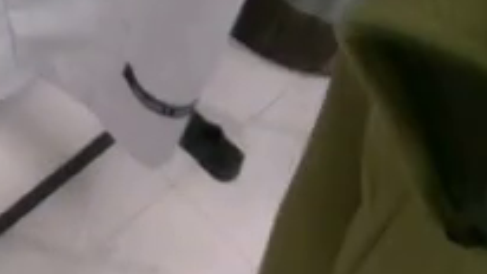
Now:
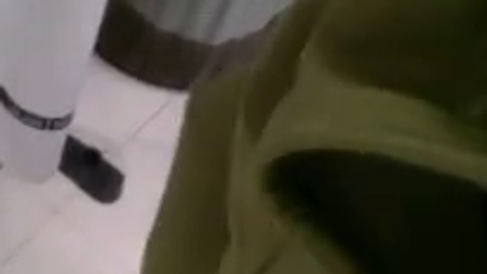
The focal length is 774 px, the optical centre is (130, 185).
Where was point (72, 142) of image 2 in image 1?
[195, 119]
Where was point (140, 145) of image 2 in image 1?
[263, 125]
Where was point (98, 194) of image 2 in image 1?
[215, 172]
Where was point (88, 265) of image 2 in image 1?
[200, 242]
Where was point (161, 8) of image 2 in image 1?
out of view
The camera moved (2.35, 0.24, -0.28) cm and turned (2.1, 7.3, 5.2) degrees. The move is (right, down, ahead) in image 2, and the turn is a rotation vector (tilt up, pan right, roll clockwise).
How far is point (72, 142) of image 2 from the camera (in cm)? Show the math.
In image 1: (195, 119)
Lens distortion: small
Without the rotation = (195, 119) rotated by (-2.1, -7.3, -5.2) degrees = (91, 146)
Parallax in x = 91 - 72 = 19 px
Pixels from centre = 91 - 130 = -39 px
Depth = (focal length × move right - pixels from centre × move ahead) / parallax = (774 × 2.35 - (-39) × (-0.28)) / 19 = (1818.9 - 10.92) / 19 = 1807.98 / 19 = 95.2 cm
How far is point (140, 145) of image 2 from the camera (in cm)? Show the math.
In image 1: (263, 125)
Lens distortion: small
Without the rotation = (263, 125) rotated by (-2.1, -7.3, -5.2) degrees = (158, 147)
Parallax in x = 158 - 140 = 18 px
Pixels from centre = 158 - 130 = 28 px
Depth = (focal length × move right - pixels from centre × move ahead) / parallax = (774 × 2.35 - 28 × (-0.28)) / 18 = (1818.9 - (-7.84)) / 18 = 1826.74 / 18 = 101.5 cm
